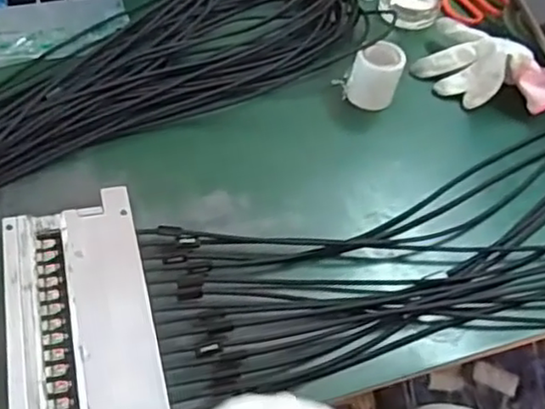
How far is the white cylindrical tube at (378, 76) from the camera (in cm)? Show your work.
Opposite edges: (388, 41), (361, 109)
Real size ≈ 7.1 cm
Size in the image = sqrt((388 - 361)^2 + (109 - 41)^2) = 73 px
Focal length ≈ 660 px
Depth = focal length * real size / size in the image = 660 * 7.1 / 73 = 64.2 cm
